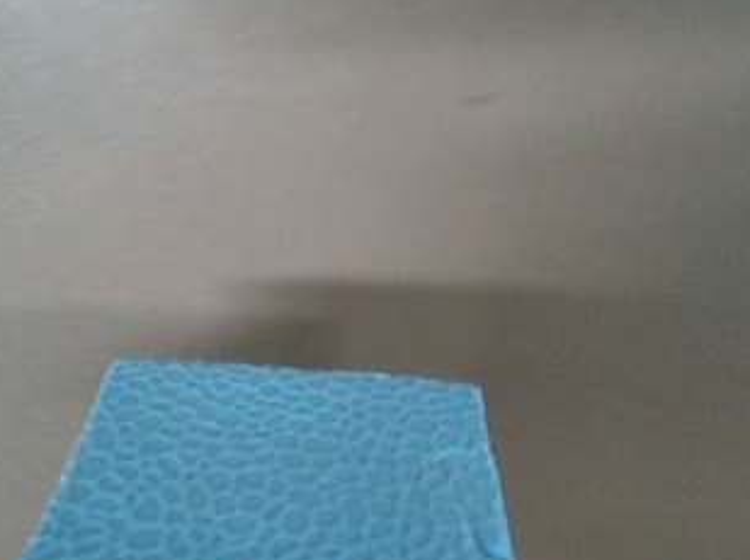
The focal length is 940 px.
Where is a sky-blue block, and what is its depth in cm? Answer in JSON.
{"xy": [287, 527], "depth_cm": 11.5}
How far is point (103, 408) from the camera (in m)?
0.134
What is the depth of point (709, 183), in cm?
18.2
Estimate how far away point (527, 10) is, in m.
0.174
